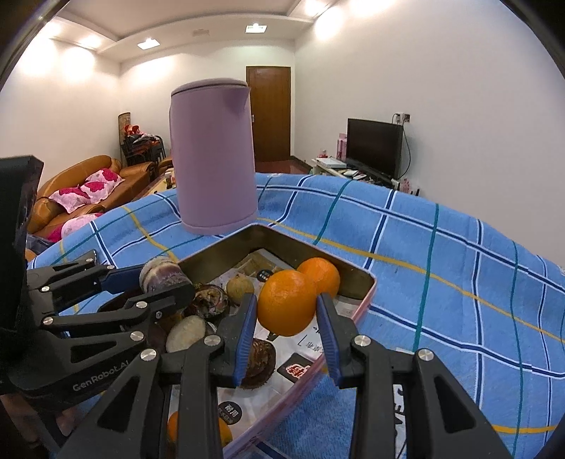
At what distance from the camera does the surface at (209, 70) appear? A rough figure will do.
~2918 mm
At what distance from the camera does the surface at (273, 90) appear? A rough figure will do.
~3418 mm
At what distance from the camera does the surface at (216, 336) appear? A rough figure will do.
~79 mm
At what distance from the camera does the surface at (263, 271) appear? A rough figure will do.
~238 mm
